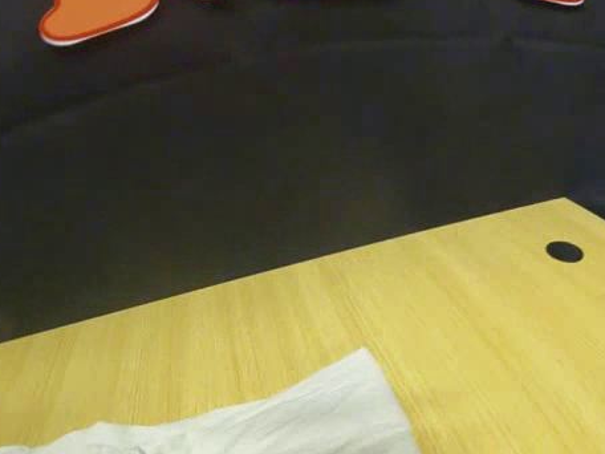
Operator: What is the distance between the camera and point [332, 414] in cm? Digits only.
Robot: 30.5
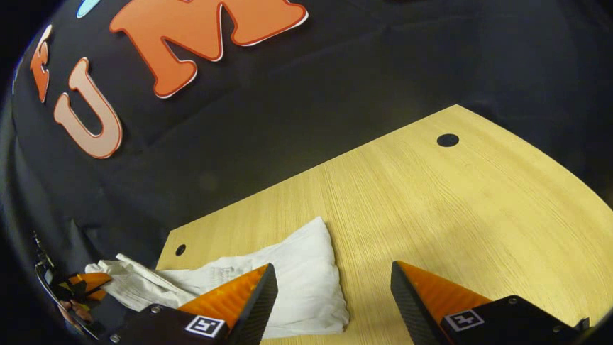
Operator: What is the distance between the camera and point [171, 201] in cm? Digits only.
Robot: 62.7
